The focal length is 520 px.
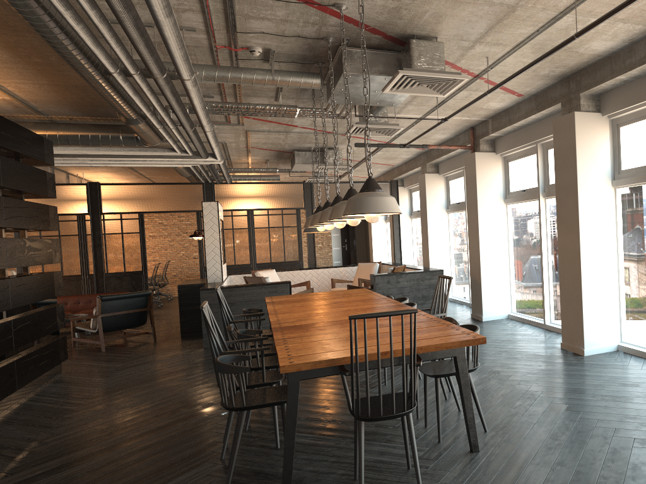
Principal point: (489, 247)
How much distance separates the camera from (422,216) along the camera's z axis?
36.5 ft

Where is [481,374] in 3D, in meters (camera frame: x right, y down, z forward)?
(-0.08, 1.27, 5.24)

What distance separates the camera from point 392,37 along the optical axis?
4441 millimetres

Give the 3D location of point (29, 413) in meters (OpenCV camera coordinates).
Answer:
(-4.09, 1.48, 4.67)

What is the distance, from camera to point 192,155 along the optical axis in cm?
766

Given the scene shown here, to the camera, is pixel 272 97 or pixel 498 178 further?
pixel 498 178

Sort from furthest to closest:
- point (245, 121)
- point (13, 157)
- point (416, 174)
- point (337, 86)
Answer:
point (416, 174) → point (245, 121) → point (13, 157) → point (337, 86)

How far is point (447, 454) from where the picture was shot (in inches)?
133

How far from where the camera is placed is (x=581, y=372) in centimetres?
512

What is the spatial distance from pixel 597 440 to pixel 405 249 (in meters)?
10.5

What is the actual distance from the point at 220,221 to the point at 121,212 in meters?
3.39

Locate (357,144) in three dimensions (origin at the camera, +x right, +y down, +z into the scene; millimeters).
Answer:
(-1923, -1492, 7621)

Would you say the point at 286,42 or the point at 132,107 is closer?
the point at 286,42

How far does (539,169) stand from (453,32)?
3.19 metres

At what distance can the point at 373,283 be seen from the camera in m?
8.20

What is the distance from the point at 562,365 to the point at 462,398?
2.24 meters

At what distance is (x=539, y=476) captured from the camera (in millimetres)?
3007

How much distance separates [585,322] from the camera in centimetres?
576

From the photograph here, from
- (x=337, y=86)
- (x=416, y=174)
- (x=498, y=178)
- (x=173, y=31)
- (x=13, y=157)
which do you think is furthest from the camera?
(x=416, y=174)

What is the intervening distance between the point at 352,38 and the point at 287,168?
8.48 metres

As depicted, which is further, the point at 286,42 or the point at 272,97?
the point at 272,97

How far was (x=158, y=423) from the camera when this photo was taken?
13.9 ft

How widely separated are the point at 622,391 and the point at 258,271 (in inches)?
307
